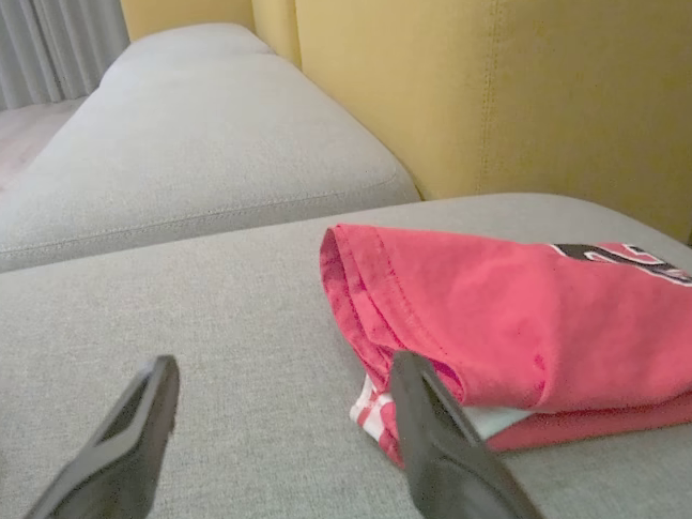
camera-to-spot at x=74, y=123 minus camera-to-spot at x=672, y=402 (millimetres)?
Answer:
770
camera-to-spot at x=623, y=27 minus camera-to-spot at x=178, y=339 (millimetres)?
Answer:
253
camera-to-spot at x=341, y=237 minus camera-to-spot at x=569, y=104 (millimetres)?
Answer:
-291
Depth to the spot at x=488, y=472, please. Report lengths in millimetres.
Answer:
78
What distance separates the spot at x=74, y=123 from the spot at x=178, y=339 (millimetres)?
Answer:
896
